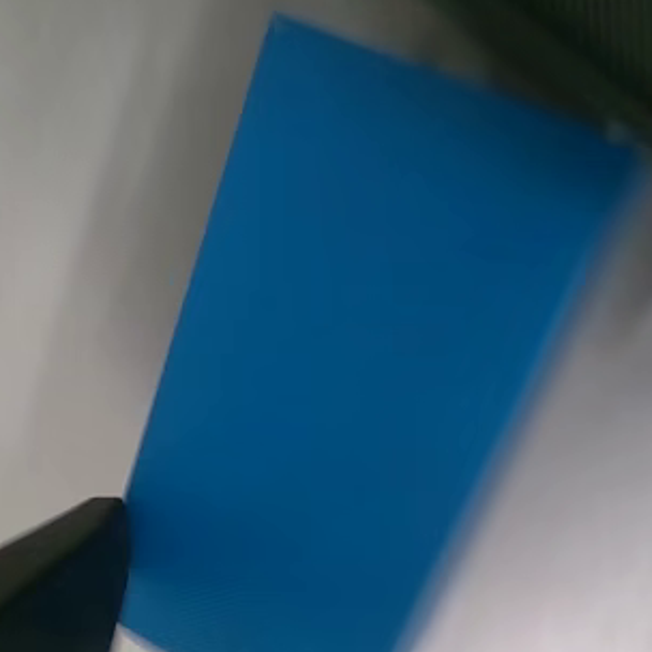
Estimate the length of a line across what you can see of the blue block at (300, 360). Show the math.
Physical size ~ 4.2 cm
Endpoints: (186, 303), (493, 456)
Size in pixels = sqrt((493 - 186)**2 + (456 - 303)**2) = 343 px
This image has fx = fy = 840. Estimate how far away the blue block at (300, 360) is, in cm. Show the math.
Depth = focal length * physical size / size in pixels = 840 * 4.2 / 343 = 10.3 cm
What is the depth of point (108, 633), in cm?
9.8
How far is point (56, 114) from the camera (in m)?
0.14
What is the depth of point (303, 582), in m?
0.11
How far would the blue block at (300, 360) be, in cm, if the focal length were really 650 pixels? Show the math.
Depth = focal length * physical size / size in pixels = 650 * 4.2 / 343 = 8.0 cm
